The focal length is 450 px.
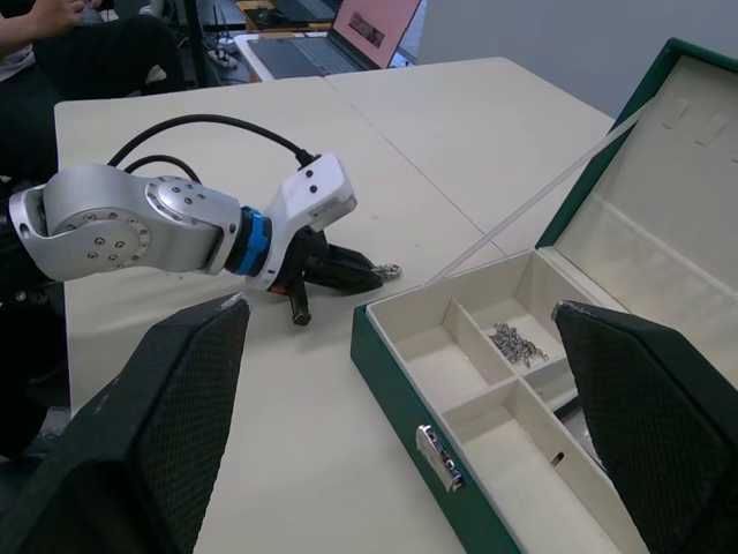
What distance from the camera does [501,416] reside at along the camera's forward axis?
31.6 centimetres

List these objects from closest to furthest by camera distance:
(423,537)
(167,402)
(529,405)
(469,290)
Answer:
(167,402) < (423,537) < (529,405) < (469,290)

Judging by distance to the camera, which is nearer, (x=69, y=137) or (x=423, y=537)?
(x=423, y=537)

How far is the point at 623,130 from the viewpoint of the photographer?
1.054 feet

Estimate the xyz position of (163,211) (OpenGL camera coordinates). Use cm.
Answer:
(-13.6, 4.2, -29.6)

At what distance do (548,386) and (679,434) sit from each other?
0.29 meters

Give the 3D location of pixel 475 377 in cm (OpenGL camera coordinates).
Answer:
(8.1, -7.7, -33.8)

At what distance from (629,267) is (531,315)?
86 mm

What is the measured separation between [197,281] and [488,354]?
251 mm

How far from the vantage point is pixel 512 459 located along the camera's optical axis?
0.30 metres

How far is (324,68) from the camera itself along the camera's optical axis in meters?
1.12

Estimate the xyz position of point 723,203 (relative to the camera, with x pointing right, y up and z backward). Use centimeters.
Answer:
(22.5, 4.6, -28.0)

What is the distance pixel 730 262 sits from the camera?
0.914ft

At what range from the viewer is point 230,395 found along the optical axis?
89mm

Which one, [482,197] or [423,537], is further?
[482,197]

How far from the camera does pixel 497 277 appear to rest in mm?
364

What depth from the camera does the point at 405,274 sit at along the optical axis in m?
0.42

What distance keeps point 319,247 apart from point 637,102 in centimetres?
25.2

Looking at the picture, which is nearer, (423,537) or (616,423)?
(616,423)

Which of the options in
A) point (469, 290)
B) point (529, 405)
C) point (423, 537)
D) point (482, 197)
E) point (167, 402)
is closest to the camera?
point (167, 402)

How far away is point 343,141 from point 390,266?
0.25 metres

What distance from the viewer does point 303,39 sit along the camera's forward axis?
1270 millimetres

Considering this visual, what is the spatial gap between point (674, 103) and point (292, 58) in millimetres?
1051
